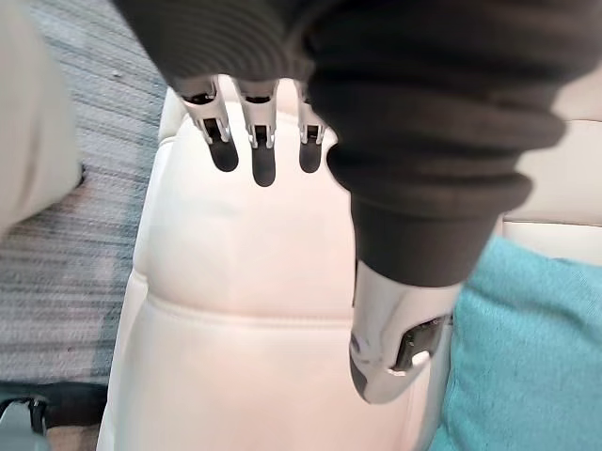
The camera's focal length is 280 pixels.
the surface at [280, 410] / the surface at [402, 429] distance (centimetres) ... 17
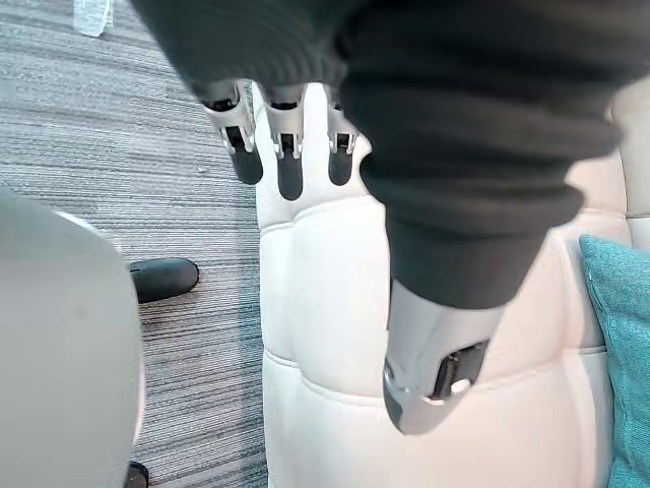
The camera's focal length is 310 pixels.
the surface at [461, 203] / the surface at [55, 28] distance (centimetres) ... 77
